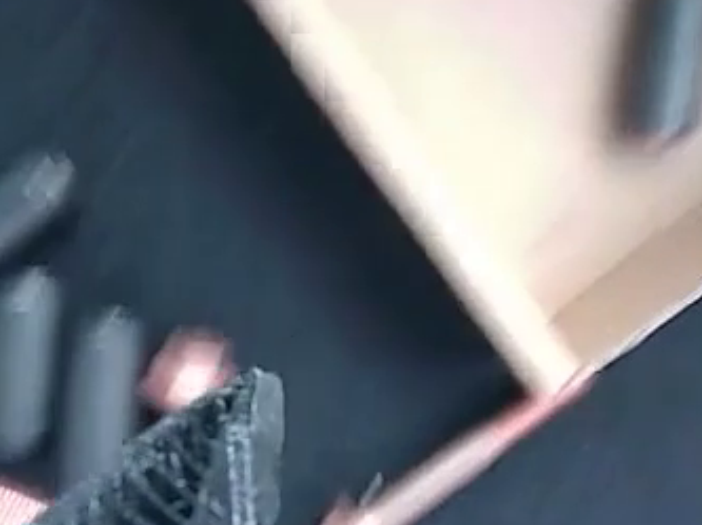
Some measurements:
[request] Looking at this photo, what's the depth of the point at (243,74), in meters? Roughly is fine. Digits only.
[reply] 0.23
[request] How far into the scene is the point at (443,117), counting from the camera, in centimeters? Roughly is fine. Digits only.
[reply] 23
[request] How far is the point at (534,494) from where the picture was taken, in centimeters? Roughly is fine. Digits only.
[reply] 24
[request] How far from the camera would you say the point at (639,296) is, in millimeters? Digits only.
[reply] 219
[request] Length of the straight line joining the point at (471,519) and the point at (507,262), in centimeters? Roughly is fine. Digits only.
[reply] 7
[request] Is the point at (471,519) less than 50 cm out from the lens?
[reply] yes
